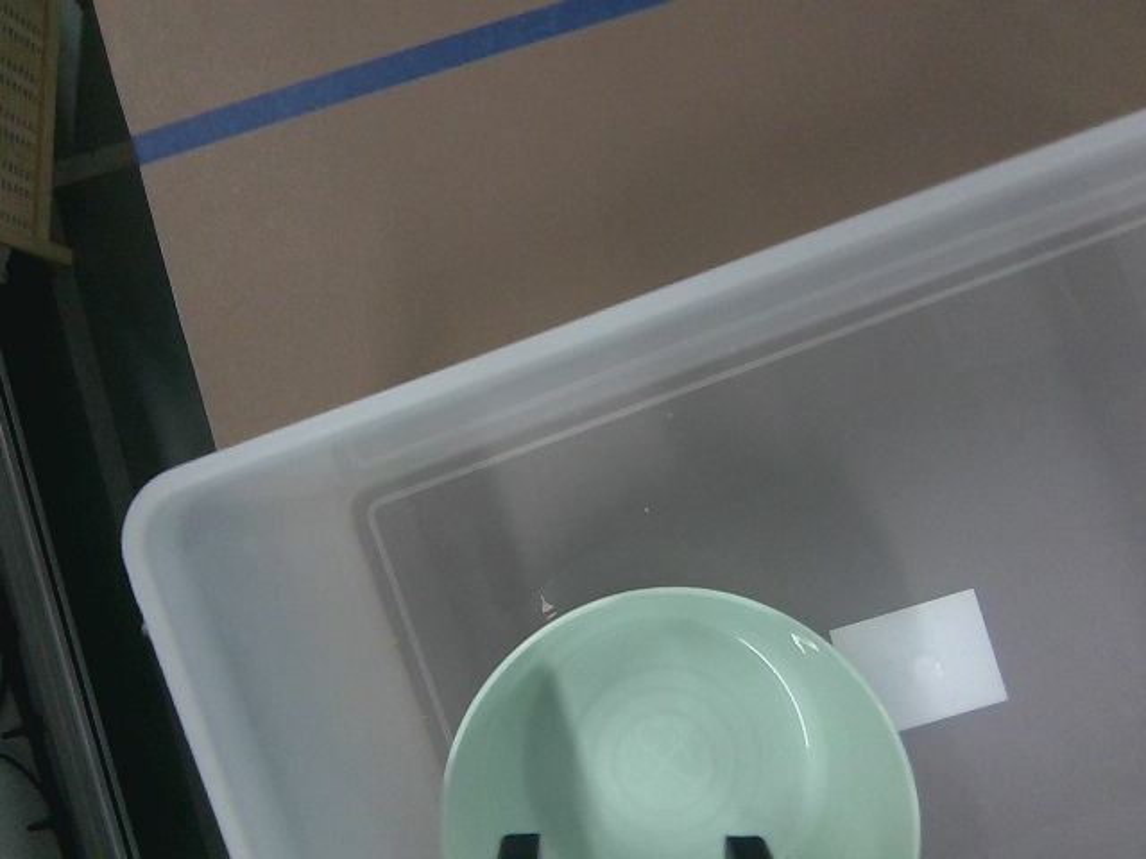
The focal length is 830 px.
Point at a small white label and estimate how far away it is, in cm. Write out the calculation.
Pixel: (924, 657)
Opposite edges: (902, 611), (935, 720)
Size in the image = √((935 − 902)² + (720 − 611)²) = 114 px
Actual size ≈ 3.5 cm
Depth = focal length × actual size / size in the image = 830 × 3.5 / 114 = 25.5 cm
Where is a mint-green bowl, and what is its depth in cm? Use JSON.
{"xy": [670, 720], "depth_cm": 24.9}
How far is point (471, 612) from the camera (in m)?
0.259
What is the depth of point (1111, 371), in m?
0.250
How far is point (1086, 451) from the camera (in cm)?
25.0
